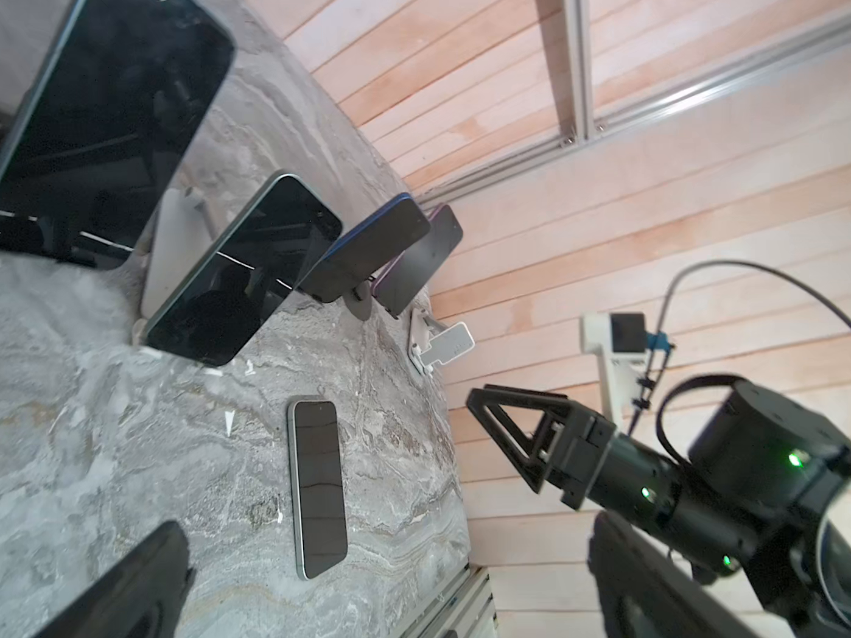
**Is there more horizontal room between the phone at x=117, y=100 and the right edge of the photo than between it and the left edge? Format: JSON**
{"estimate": "yes"}

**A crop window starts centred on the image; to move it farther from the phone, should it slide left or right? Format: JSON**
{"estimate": "right"}

